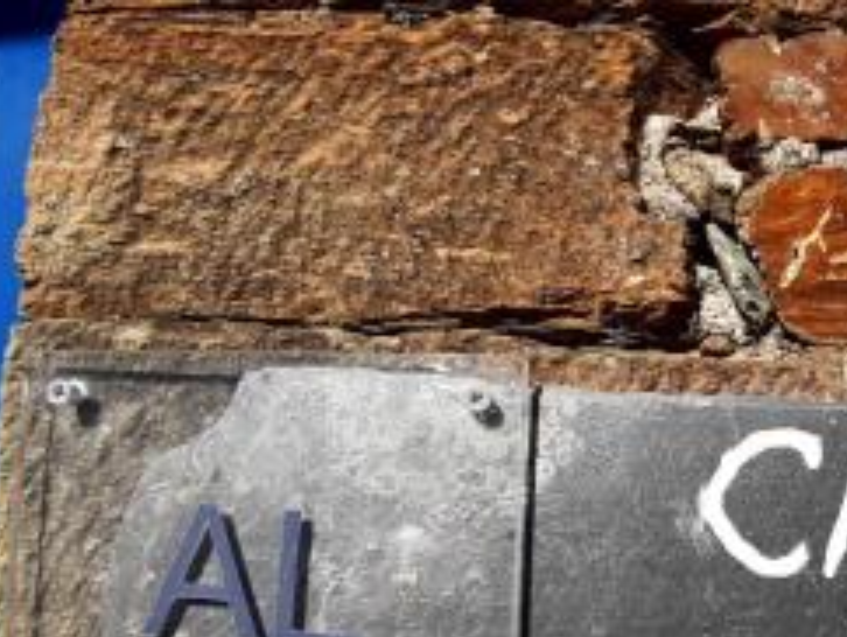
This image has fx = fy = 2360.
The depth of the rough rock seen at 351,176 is 0.973 m.
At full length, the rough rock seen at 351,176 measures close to 0.270 m.
